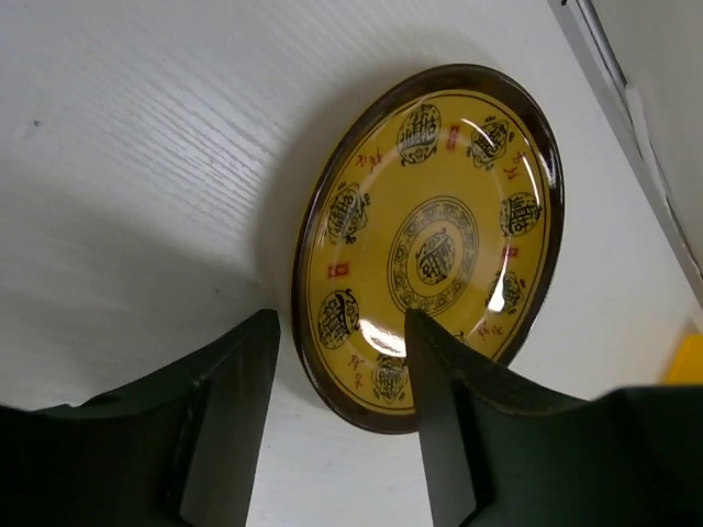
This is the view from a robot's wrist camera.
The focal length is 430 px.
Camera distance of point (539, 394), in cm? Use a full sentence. From the lens, point (539, 394) is about 7.5 centimetres away.
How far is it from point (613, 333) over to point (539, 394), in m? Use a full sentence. Point (539, 394) lies at a distance from point (613, 333) of about 0.306 metres.
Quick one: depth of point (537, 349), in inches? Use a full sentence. In camera coordinates, point (537, 349) has a depth of 10.5 inches.
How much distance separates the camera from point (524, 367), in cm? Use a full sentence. From the lens, point (524, 367) is about 26.3 centimetres away.
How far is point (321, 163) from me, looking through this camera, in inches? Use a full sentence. Point (321, 163) is at a depth of 5.8 inches.
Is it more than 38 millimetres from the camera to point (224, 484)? yes
